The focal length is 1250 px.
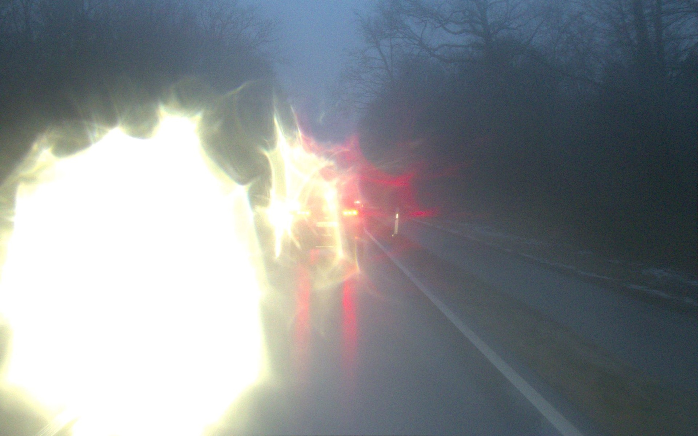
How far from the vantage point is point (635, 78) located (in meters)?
38.8

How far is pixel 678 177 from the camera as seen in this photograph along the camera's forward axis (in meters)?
39.3

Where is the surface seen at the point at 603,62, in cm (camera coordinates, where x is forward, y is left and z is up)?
(3964, -816, 477)

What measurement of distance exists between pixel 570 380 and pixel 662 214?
25.0 meters

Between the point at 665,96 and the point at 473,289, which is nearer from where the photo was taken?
the point at 473,289

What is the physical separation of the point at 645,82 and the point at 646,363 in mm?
28075

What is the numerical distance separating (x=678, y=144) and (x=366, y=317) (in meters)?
15.4

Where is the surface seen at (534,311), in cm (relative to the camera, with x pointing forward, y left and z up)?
(1720, -260, -135)

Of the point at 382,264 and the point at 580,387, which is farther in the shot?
the point at 382,264

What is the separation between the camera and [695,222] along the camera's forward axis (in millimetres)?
33287

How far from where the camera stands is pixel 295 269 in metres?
28.6

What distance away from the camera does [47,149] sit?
4855cm

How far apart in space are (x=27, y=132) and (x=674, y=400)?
41.4 metres

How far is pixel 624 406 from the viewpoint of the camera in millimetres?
9655

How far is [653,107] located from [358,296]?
45.1 feet

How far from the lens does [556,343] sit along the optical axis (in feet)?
44.5

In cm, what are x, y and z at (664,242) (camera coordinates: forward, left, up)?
(3314, -845, -77)

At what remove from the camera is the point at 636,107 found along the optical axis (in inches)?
1496

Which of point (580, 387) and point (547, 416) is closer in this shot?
point (547, 416)

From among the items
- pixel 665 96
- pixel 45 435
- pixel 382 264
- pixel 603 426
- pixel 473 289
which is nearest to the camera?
pixel 45 435

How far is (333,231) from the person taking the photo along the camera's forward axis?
2868cm

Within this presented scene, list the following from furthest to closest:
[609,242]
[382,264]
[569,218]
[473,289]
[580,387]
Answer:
[569,218], [609,242], [382,264], [473,289], [580,387]

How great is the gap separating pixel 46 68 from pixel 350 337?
81.7 ft
